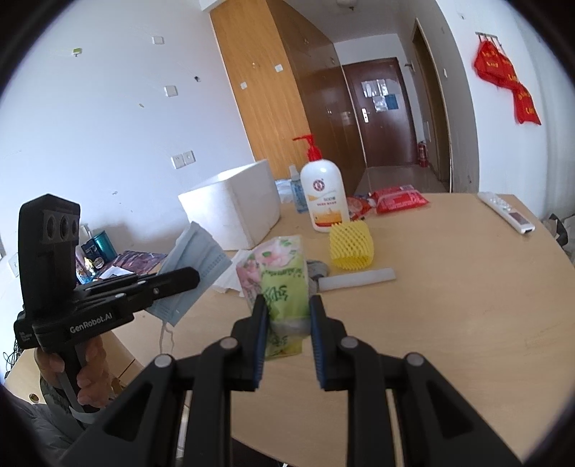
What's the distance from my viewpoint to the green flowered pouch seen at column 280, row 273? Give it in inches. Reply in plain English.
The camera is separated from the green flowered pouch seen at column 280, row 273 by 4.6 in.
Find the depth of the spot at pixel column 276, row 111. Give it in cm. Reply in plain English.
From the lens, the spot at pixel column 276, row 111 is about 156.2 cm away.
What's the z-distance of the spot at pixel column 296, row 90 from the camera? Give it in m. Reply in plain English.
The range from the camera to the spot at pixel column 296, row 90 is 1.403 m.
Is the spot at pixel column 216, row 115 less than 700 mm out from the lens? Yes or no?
no
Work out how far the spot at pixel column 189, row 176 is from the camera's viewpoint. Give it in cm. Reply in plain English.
The camera sees the spot at pixel column 189, row 176 at a depth of 131.0 cm.
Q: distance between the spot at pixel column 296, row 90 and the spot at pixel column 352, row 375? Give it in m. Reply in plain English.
The real-world distance between the spot at pixel column 296, row 90 and the spot at pixel column 352, row 375 is approximately 1.823 m.
